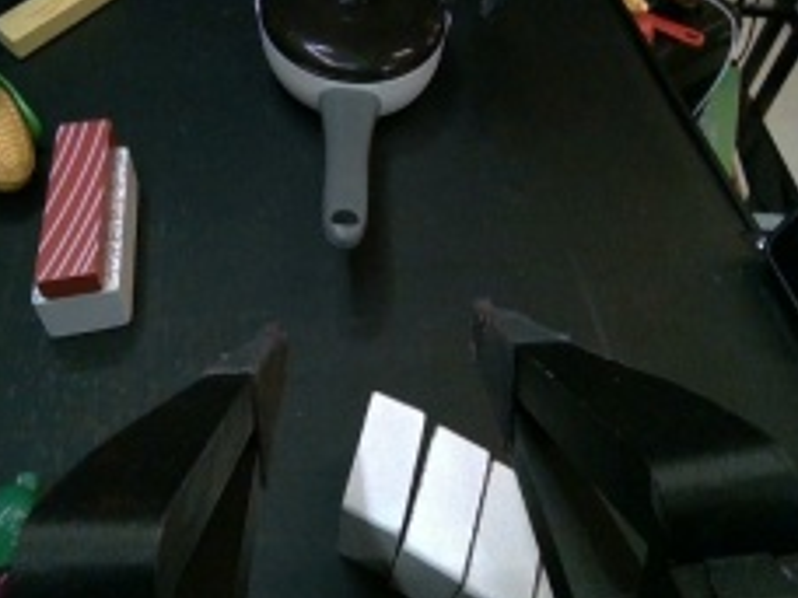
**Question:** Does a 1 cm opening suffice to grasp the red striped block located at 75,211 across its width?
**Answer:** No

